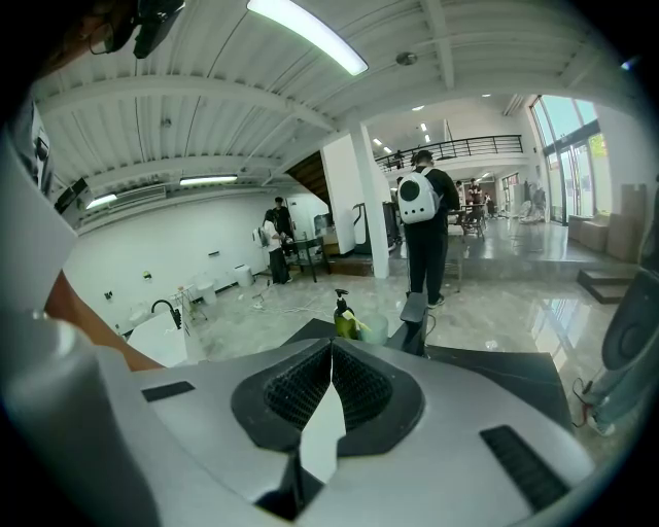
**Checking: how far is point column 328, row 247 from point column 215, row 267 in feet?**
10.2

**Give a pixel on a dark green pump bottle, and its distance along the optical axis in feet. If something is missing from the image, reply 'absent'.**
column 342, row 321, 1.4 ft

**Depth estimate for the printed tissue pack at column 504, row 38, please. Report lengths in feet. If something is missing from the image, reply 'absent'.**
absent

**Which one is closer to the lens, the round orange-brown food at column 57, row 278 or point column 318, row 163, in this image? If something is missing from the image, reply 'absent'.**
absent

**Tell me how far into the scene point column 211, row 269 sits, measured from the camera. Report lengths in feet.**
11.8

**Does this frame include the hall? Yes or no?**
Yes.

